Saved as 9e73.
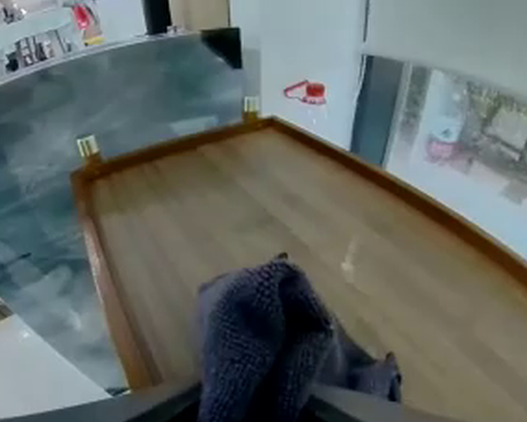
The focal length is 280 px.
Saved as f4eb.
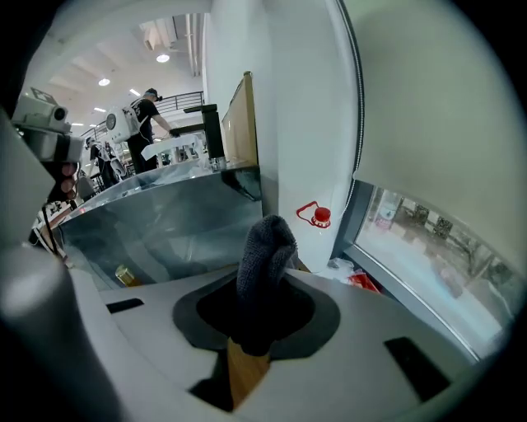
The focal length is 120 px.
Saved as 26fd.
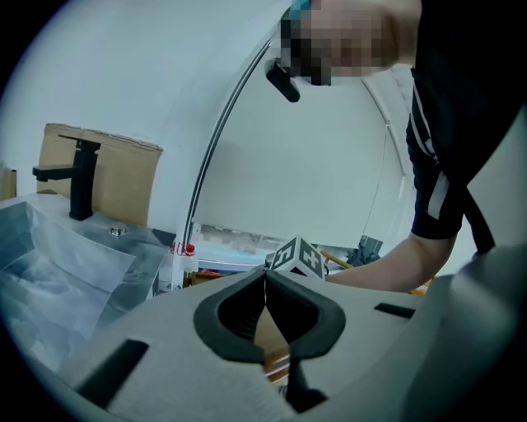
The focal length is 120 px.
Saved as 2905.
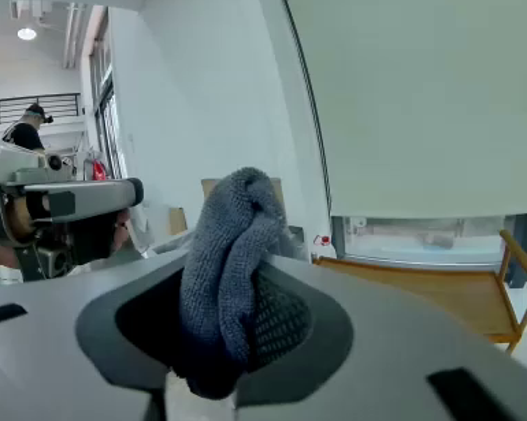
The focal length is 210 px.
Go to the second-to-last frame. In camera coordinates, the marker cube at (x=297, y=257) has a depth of 151 millimeters.
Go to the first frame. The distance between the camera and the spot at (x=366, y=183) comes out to 301 millimeters.
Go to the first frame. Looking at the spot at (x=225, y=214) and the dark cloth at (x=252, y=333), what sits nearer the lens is the dark cloth at (x=252, y=333).
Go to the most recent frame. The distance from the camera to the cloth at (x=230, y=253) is 86 millimeters.
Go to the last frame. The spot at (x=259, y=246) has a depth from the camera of 89 millimeters.
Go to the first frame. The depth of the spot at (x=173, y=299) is 176 millimeters.
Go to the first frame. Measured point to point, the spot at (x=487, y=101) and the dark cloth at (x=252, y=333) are 924 millimeters apart.
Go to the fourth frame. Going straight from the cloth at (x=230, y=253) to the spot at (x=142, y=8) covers 2339 millimeters.
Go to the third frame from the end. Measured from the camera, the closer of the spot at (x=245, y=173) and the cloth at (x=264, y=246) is the cloth at (x=264, y=246).
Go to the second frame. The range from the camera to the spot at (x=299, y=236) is 296 millimeters.
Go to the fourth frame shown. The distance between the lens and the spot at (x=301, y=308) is 78 millimeters.
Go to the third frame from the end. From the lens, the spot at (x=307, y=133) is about 202 millimeters away.
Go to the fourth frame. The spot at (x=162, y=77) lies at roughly 1193 millimeters from the camera.
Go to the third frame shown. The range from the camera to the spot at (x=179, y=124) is 242 millimeters.
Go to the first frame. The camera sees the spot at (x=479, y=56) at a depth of 324 millimeters.
